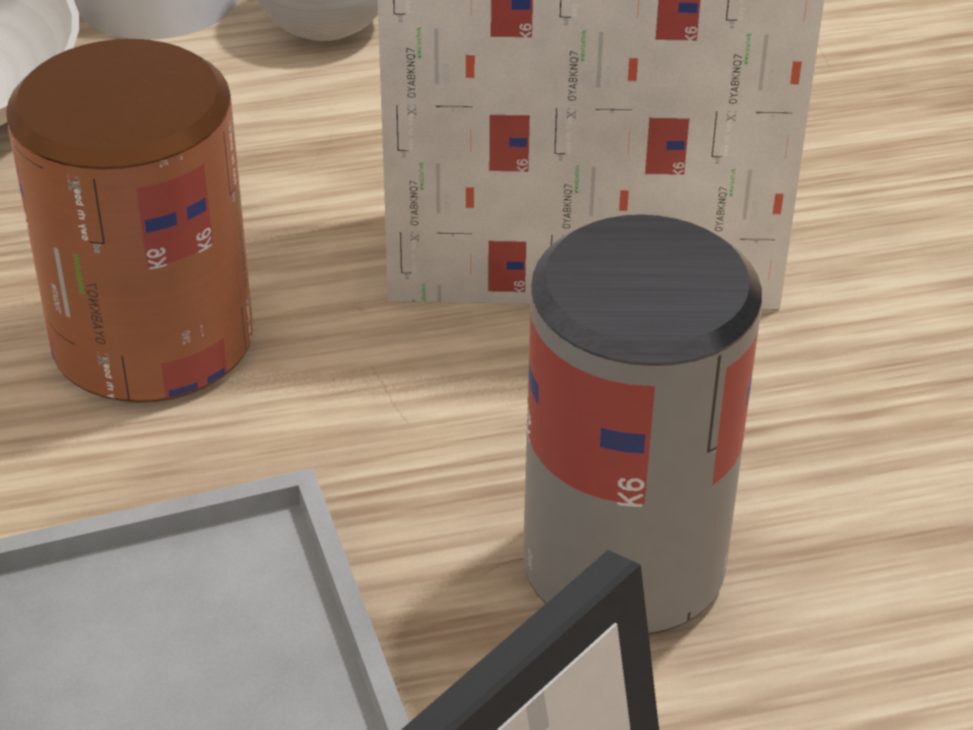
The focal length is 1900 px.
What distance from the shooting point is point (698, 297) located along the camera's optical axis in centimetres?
53.4

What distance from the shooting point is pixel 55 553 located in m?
0.616

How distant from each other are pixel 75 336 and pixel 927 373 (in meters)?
0.306

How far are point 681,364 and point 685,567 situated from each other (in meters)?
0.086

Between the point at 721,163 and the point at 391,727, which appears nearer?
the point at 391,727

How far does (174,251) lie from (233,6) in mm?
276

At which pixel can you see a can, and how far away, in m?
(638, 407), 0.530 m

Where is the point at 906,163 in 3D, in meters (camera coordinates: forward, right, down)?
(0.793, 0.175, -0.084)

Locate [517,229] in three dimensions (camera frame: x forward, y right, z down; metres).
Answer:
(0.697, 0.011, -0.050)

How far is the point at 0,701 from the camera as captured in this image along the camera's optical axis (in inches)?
22.63

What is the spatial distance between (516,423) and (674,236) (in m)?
0.139

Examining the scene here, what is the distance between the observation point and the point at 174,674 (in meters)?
0.583

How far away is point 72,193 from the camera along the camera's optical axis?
615 millimetres

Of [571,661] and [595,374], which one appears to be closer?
[571,661]

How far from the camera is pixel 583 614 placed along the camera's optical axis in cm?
34.9

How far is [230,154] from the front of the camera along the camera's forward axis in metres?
0.639

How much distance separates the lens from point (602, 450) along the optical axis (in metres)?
0.544
